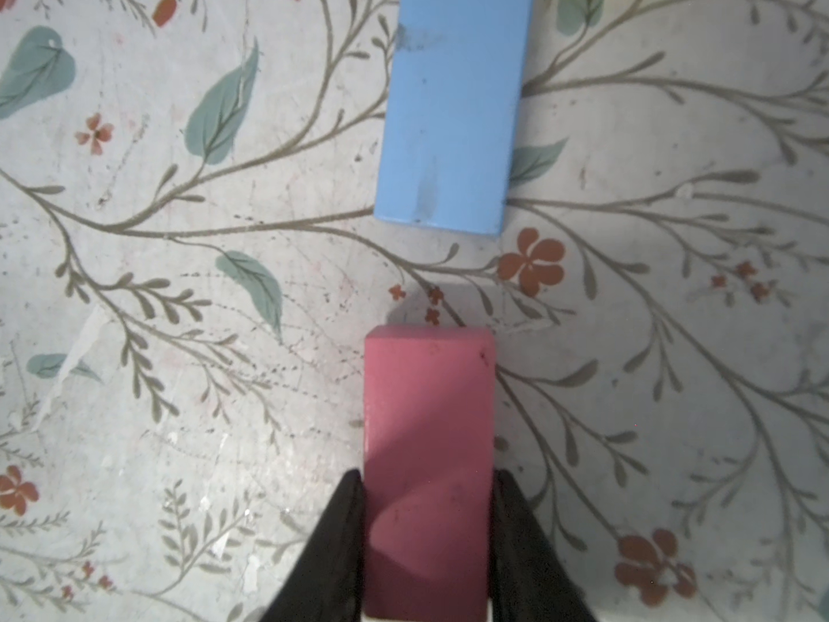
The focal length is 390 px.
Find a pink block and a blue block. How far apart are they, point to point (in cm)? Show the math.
Pink block: at (430, 400), depth ~ 8.5 cm
Blue block: at (453, 83), depth ~ 8.3 cm
Gap across the image ~ 6.4 cm
Depth gap = 8.5 - 8.3 = 0.2 cm
Distance = sqrt(gap across the image**2 + depth gap**2) = sqrt(6.4**2 + 0.2**2) = 6.4 cm
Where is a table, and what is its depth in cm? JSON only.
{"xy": [136, 291], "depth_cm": 11.0}
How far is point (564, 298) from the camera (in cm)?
9.6
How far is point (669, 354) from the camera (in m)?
0.09
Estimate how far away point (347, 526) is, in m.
0.07
